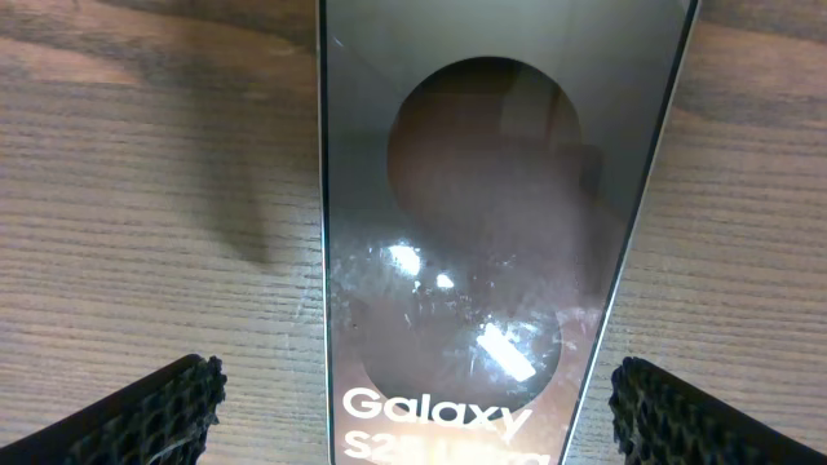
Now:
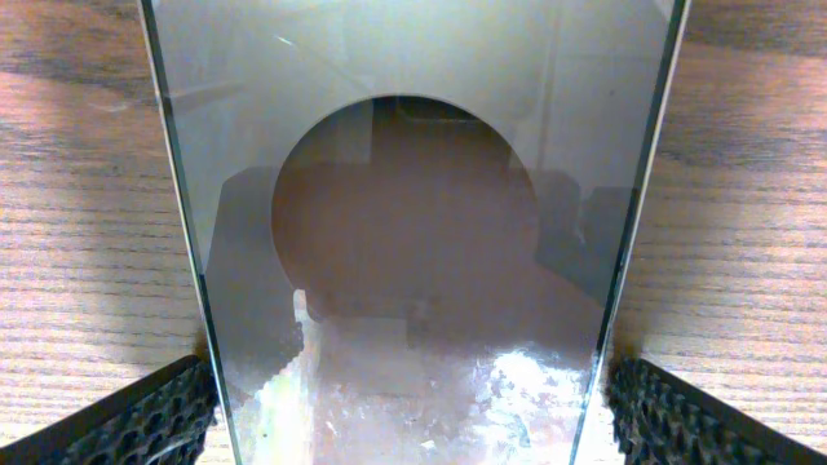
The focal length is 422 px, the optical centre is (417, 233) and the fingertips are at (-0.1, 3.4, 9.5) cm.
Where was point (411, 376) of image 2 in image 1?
[476, 277]
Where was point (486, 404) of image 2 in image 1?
[531, 304]
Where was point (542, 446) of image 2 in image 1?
[570, 344]
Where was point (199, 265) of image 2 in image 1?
[326, 170]
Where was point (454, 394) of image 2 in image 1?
[507, 294]
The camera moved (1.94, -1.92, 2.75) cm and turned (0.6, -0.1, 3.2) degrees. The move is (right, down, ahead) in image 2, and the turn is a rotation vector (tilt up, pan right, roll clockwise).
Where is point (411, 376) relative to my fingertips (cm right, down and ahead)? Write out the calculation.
In image 1: (476, 277)
Lens distortion: small
Corrected for the turn = (476, 277) rotated by (-0.6, 0.1, -3.2) degrees = (479, 278)
Disparity in y = 278 - 376 = -98 px
Pixels from centre = 278 - 233 = 45 px
Depth = (focal length · move down - pixels from centre · move ahead) / disparity = (422 · (-1.92) - 45 · 2.75) / (-98) = (-810.24 - 123.75) / (-98) = -933.99 / (-98) = 9.5 cm
Right of the camera = (x - centre x) · depth / focal length = (411 - 417) · 9.5 / 422 = -0.1 cm
Down from the camera = (y - centre y) · depth / focal length = (376 - 233) · 9.5 / 422 = 3.2 cm
From the fingertips = (right, down, depth) - fingertips = (-0.1, 3.2, 9.5) - (-0.1, 3.4, 9.5) = (0.0, -0.2, 0.0) cm
Between the fingers? yes
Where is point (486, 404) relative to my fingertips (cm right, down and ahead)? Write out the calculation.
In image 1: (531, 304)
Lens distortion: small
Corrected for the turn = (531, 304) rotated by (-0.6, 0.1, -3.2) degrees = (536, 302)
Disparity in y = 302 - 404 = -102 px
Pixels from centre = 302 - 233 = 69 px
Depth = (focal length · move down - pixels from centre · move ahead) / disparity = (422 · (-1.92) - 69 · 2.75) / (-102) = (-810.24 - 189.75) / (-102) = -999.99 / (-102) = 9.8 cm
Right of the camera = (x - centre x) · depth / focal length = (486 - 417) · 9.8 / 422 = 1.6 cm
Down from the camera = (y - centre y) · depth / focal length = (404 - 233) · 9.8 / 422 = 4.0 cm
From the fingertips = (right, down, depth) - fingertips = (1.6, 4.0, 9.8) - (-0.1, 3.4, 9.5) = (1.7, 0.6, 0.3) cm
Between the fingers? yes
